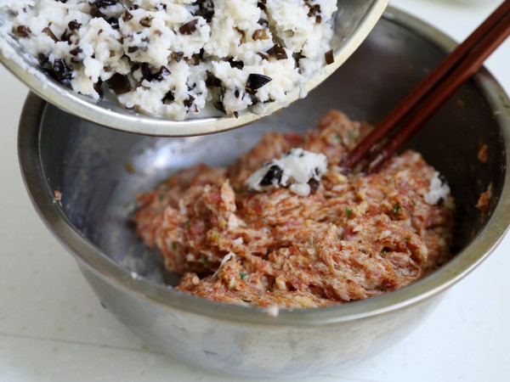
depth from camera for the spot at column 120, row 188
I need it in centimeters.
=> About 47.1 cm.
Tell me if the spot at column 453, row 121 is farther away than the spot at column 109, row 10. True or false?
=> True.
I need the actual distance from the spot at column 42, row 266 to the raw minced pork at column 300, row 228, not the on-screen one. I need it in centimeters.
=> roughly 13.2 cm
